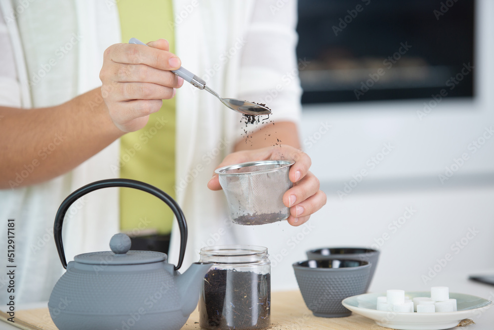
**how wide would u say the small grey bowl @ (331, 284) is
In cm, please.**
Looks like 7.0 cm.

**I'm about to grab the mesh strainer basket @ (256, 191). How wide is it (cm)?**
It measures about 6.7 cm.

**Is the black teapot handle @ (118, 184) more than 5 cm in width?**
Yes

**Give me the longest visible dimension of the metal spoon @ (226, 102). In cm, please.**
It measures roughly 16.1 cm.

